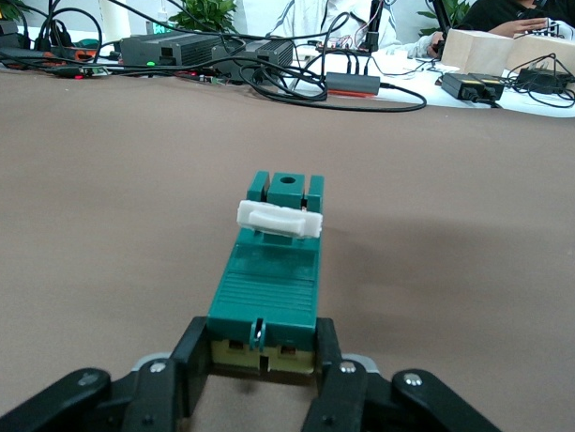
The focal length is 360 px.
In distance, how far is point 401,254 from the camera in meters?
0.231

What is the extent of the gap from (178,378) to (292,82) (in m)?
0.579

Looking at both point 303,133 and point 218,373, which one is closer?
point 218,373

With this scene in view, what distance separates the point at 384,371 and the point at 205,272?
10.8 centimetres

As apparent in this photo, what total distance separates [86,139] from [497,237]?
38.6cm

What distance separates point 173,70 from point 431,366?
63.0cm

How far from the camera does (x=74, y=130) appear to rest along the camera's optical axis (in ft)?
1.298

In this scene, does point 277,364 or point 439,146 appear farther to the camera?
point 439,146

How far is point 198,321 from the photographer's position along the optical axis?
153 millimetres

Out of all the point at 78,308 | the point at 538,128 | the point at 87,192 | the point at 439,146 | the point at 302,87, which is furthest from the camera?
the point at 302,87

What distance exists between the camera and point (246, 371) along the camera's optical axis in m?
0.152

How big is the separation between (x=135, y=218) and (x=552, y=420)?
0.249 metres

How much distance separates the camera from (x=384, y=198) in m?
0.296

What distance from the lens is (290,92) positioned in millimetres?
550

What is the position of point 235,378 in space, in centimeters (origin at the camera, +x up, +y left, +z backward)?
(-6.7, 2.1, -15.1)

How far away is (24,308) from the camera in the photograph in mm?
178

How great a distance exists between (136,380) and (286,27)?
1877 mm

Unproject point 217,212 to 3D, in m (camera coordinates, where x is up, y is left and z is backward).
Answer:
(0.002, 0.051, -0.264)

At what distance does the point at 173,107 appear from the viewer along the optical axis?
0.487m

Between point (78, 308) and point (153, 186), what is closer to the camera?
point (78, 308)

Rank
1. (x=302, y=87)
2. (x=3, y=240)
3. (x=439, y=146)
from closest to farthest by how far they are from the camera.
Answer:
(x=3, y=240) → (x=439, y=146) → (x=302, y=87)

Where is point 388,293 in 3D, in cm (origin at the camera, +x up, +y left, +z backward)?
(-4.3, -5.6, -19.9)

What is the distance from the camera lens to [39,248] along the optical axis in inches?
8.60
